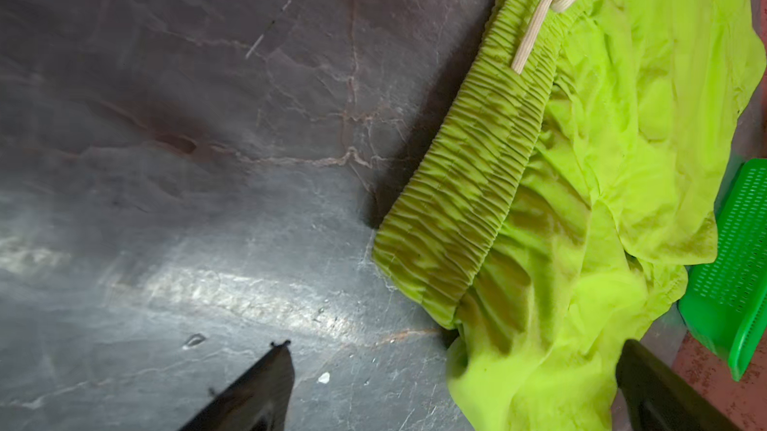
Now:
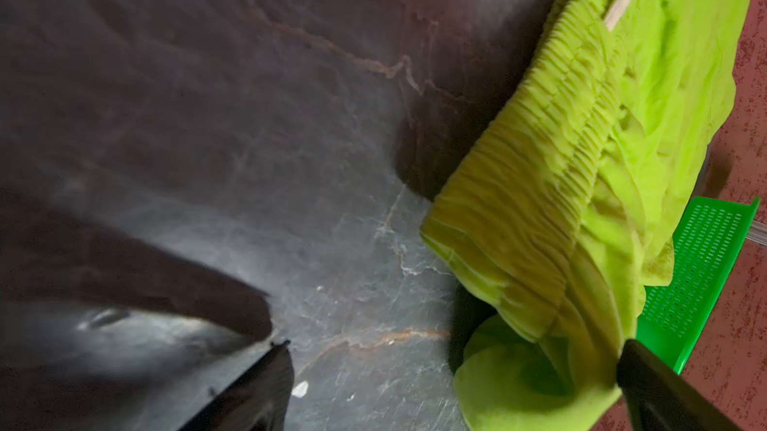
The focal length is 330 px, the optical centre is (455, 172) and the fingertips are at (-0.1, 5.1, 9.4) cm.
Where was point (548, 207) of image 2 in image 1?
[462, 228]
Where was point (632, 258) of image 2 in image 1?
[552, 258]
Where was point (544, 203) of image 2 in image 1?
[459, 225]
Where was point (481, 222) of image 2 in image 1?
[405, 247]
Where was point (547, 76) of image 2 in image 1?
[455, 127]
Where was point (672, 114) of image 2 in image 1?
[656, 102]
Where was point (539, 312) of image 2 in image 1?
[444, 306]
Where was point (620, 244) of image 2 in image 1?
[540, 247]
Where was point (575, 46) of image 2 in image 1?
[483, 96]
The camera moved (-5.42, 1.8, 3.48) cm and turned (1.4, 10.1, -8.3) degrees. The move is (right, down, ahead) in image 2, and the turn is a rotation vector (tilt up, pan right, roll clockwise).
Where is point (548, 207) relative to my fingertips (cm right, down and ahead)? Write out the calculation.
Same point in image 1: (462, 228)
Lens distortion: small
Without the rotation = (462, 228) rotated by (-1.4, -10.1, 8.3) degrees = (395, 233)
Parallax in x = 395 − 548 = -153 px
Pixels from centre = 395 − 455 = -60 px
Depth = (focal length × move right − pixels from centre × move ahead) / parallax = (330 × (-5.42) − (-60) × 3.48) / (-153) = (-1788.6 − (-208.8)) / (-153) = -1579.8 / (-153) = 10.3 cm
Right of the camera = (x − centre x) × depth / focal length = (548 − 455) × 10.3 / 330 = 2.9 cm
Down from the camera = (y − centre y) × depth / focal length = (207 − 172) × 10.3 / 330 = 1.1 cm
Offset = (right, down, depth) − fingertips = (2.9, 1.1, 10.3) − (-0.1, 5.1, 9.4) = (3.0, -4.0, 0.9) cm
Between the fingers? no
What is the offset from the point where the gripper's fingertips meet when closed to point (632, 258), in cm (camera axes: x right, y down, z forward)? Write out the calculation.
Same point in image 1: (552, 258)
Lens distortion: small
Without the rotation = (552, 258) rotated by (-1.4, -10.1, 8.3) degrees = (478, 272)
Parallax in x = 478 − 632 = -154 px
Pixels from centre = 478 − 455 = 23 px
Depth = (focal length × move right − pixels from centre × move ahead) / parallax = (330 × (-5.42) − 23 × 3.48) / (-154) = (-1788.6 − 80.04) / (-154) = -1868.64 / (-154) = 12.1 cm
Right of the camera ≈ 6.5 cm
Down from the camera ≈ 3.0 cm
Offset = (right, down, depth) − fingertips = (6.5, 3.0, 12.1) − (-0.1, 5.1, 9.4) = (6.6, -2.1, 2.7) cm
Between the fingers? no
